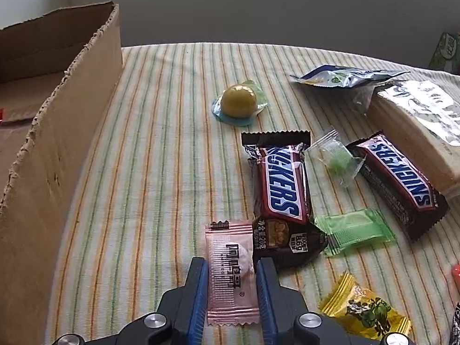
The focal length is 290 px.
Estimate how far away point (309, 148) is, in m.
0.185
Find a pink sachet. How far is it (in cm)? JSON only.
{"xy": [233, 302], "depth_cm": 11.5}
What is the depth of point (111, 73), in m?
0.193
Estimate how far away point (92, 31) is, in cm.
20.4
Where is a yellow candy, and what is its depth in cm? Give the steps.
Position in the image: (239, 102)
Opposite edges: (220, 101), (257, 101)
Span in the image = 257 - 220 = 37 px
Real span ≈ 2.5 cm
Depth = focal length * real span / span in the image = 290 * 2.5 / 37 = 19.6 cm
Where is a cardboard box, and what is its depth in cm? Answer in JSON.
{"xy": [52, 68], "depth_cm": 21.9}
